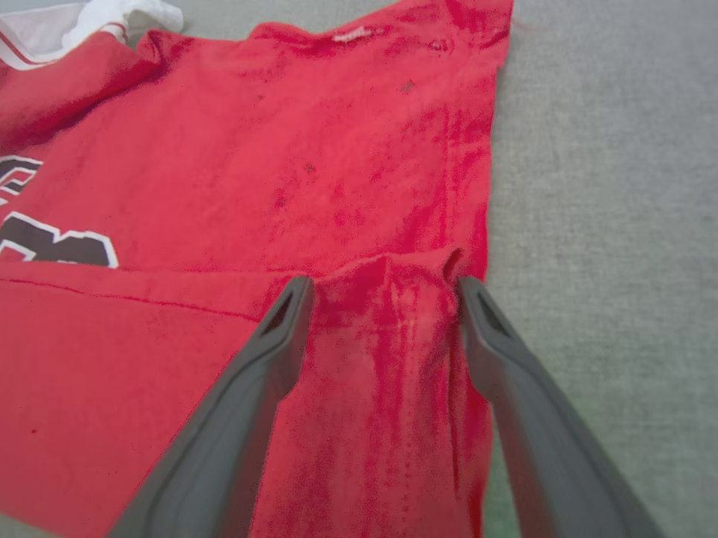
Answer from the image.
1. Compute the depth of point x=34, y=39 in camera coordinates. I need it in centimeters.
~22.5 centimeters
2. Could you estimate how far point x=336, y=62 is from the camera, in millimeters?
~185 millimeters
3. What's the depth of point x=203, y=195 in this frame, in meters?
~0.159 meters
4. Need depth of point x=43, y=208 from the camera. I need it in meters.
~0.178 meters
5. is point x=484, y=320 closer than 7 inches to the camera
yes
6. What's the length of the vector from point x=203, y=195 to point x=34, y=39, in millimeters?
~187 millimeters
